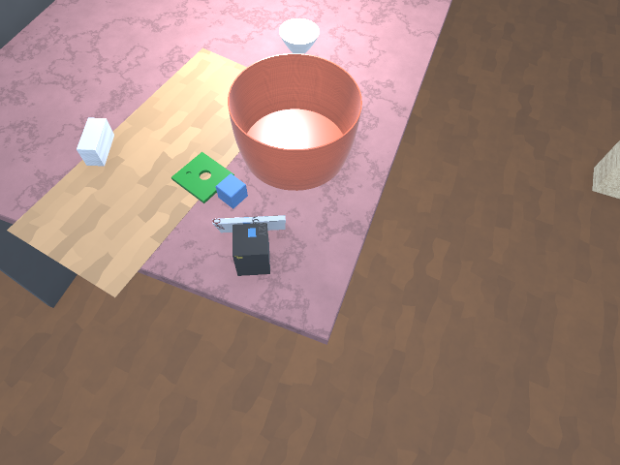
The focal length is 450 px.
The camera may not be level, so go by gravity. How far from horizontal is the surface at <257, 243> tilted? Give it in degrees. Approx. 0 deg.
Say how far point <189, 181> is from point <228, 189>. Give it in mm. Approx. 100 millimeters.
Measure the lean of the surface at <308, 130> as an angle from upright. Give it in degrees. Approx. 90 deg.
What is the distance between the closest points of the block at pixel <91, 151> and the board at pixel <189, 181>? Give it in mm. Approx. 146 millimeters.
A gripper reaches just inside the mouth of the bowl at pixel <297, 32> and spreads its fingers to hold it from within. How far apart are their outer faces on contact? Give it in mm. Approx. 88 millimeters.
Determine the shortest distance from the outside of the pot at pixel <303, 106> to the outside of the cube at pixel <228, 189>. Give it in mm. Approx. 37 millimeters.
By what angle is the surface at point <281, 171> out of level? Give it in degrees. Approx. 85 deg.
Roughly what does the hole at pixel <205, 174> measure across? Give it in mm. Approx. 25 millimeters.
